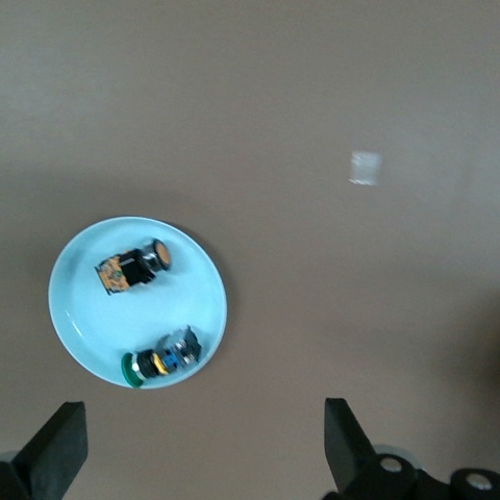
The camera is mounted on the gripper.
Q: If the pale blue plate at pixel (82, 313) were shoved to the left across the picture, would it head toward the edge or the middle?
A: the edge
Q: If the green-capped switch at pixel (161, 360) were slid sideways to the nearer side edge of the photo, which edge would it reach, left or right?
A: left
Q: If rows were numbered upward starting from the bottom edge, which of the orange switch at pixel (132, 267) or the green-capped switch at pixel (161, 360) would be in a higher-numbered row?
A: the orange switch
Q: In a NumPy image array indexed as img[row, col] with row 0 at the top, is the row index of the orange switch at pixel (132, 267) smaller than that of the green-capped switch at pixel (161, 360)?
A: yes
